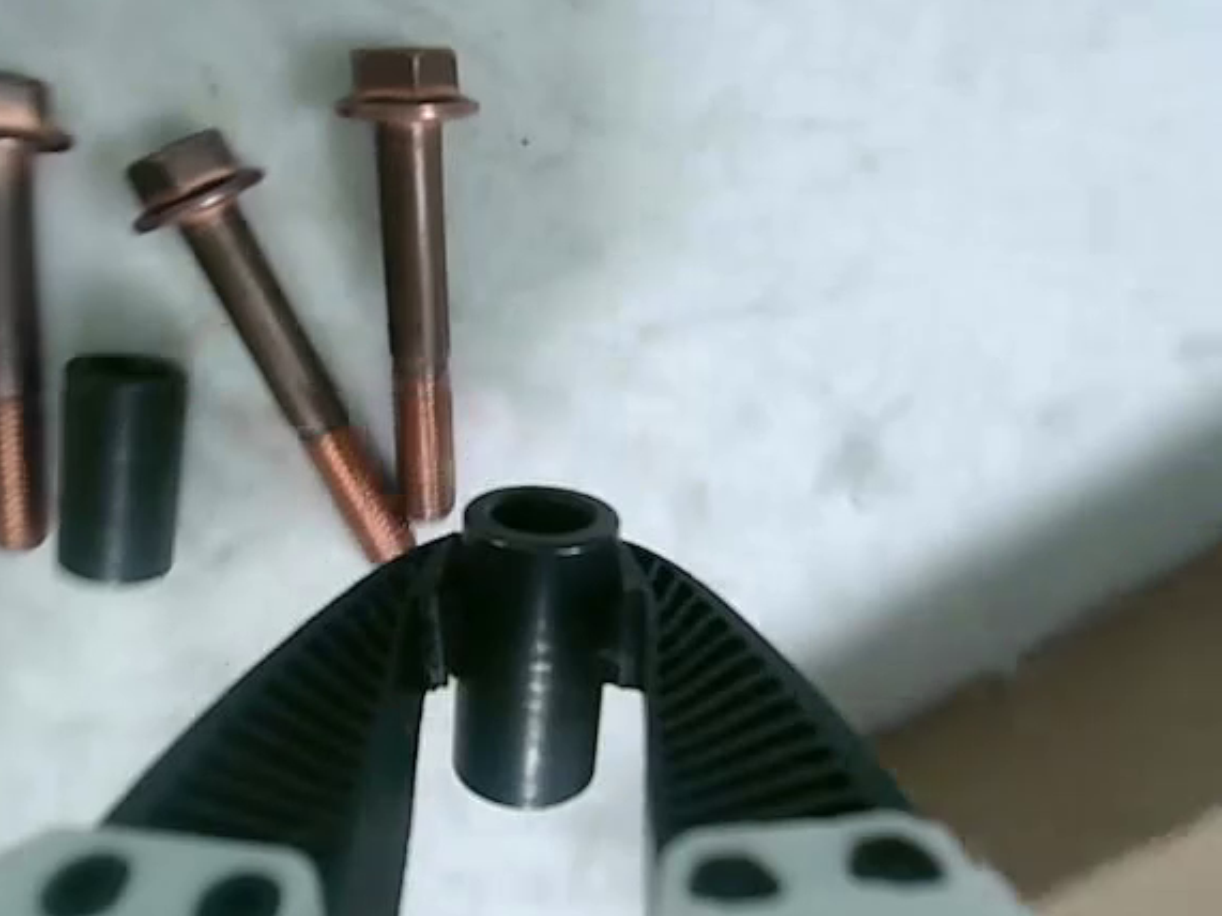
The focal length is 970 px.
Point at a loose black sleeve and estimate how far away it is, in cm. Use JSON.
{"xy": [120, 465], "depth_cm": 14.4}
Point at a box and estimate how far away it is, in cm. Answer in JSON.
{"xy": [1083, 771], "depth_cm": 14.8}
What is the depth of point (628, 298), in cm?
15.7
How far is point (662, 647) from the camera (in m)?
0.107
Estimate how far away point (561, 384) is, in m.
0.159
